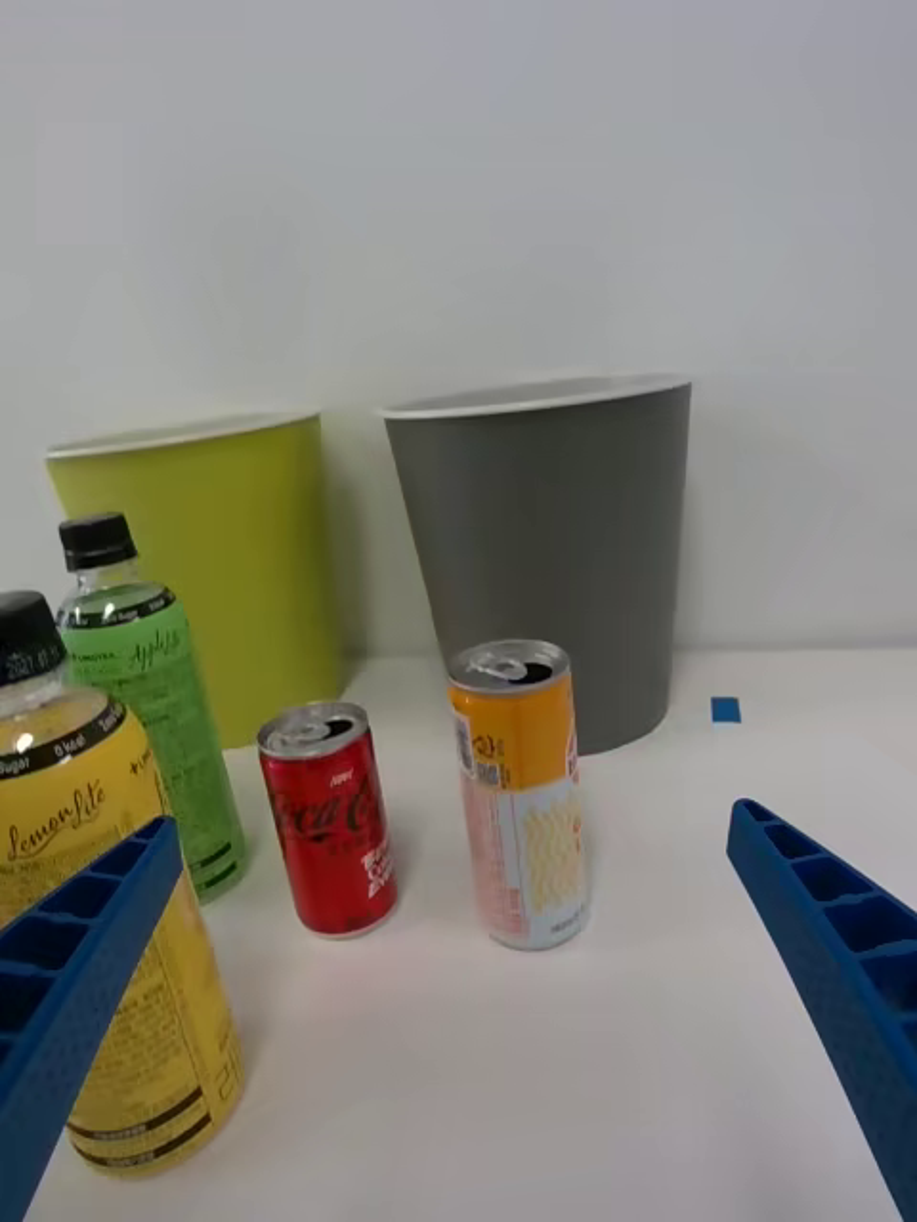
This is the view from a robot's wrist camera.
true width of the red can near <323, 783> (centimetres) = 5
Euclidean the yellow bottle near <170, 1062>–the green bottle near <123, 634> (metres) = 0.18
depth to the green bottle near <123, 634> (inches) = 14
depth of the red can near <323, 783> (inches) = 13
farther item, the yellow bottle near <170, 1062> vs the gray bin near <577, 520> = gray bin
